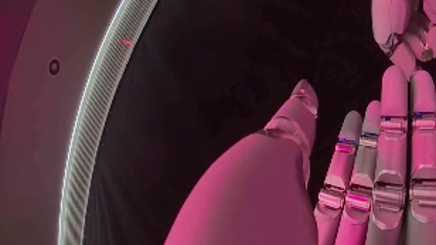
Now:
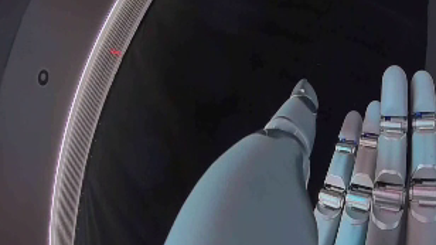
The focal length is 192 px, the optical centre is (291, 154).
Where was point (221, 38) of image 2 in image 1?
[232, 28]
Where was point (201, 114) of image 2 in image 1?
[213, 102]
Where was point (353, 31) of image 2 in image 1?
[364, 22]
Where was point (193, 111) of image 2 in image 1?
[204, 99]
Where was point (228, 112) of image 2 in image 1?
[240, 100]
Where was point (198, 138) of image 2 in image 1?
[210, 125]
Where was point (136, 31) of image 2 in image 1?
[146, 22]
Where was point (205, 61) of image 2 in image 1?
[217, 50]
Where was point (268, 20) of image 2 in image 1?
[279, 10]
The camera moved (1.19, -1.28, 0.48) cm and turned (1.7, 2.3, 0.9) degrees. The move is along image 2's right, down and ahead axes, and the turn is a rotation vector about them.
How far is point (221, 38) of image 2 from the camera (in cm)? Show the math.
Match in image 1: (232, 28)
Lens distortion: too large to triangulate
Depth ≈ 73.0 cm
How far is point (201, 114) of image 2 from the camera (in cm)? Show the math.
Match in image 1: (213, 102)
Lens distortion: too large to triangulate
Depth ≈ 68.9 cm
